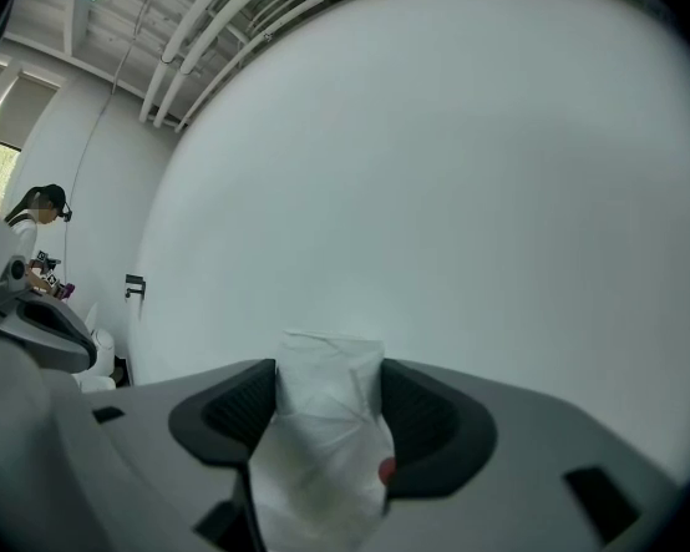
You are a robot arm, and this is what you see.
Measured from the camera, the closer of the point at (348, 308) and the point at (274, 104) is the point at (348, 308).
Checking the point at (219, 214) against the point at (335, 308), the farther from the camera turns out to be the point at (219, 214).
The depth offset of the point at (182, 263) relative to the point at (425, 253) is 229 mm.
The distance between the camera and the point at (212, 132) comes out to 507 mm.
A straight line from the point at (212, 132) to the point at (182, 263) would be 558 mm long.
The actual distance between the point at (219, 214) and the point at (274, 104) is close to 270 mm.
The distance from the point at (348, 308) to the point at (425, 253) is 73 mm.
